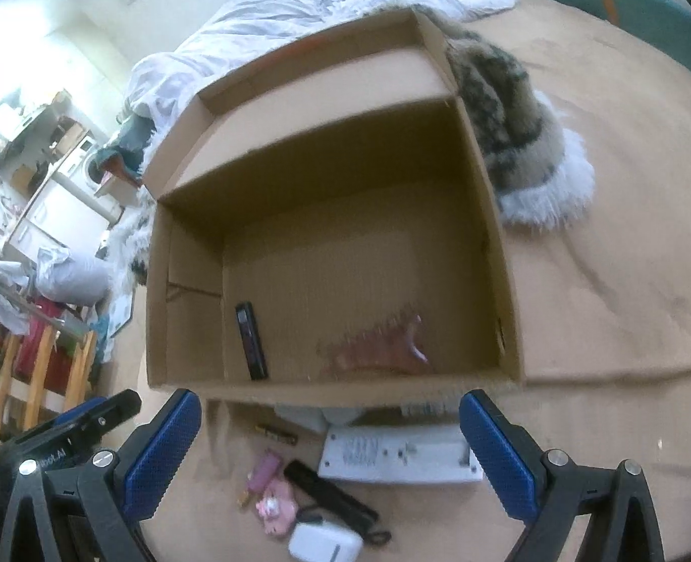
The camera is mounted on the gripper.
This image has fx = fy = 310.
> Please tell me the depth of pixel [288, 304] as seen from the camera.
11.9 inches.
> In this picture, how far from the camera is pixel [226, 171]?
9.4 inches.
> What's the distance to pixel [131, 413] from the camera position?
6.3 inches.
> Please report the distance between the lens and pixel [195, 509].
9.2 inches.
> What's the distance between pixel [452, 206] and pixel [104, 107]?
138.7 inches.
